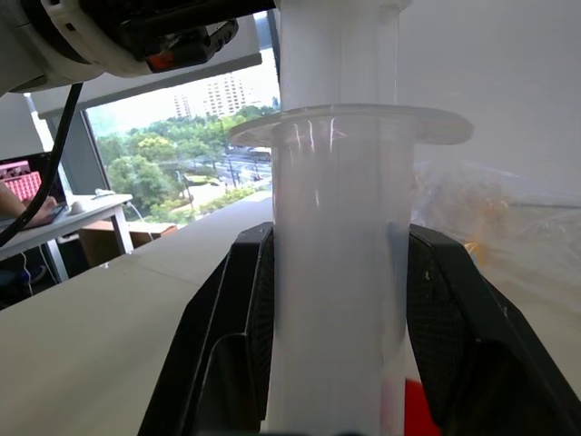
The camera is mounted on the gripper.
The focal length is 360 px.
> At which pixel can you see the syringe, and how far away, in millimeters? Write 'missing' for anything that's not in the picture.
(336, 272), 83 mm
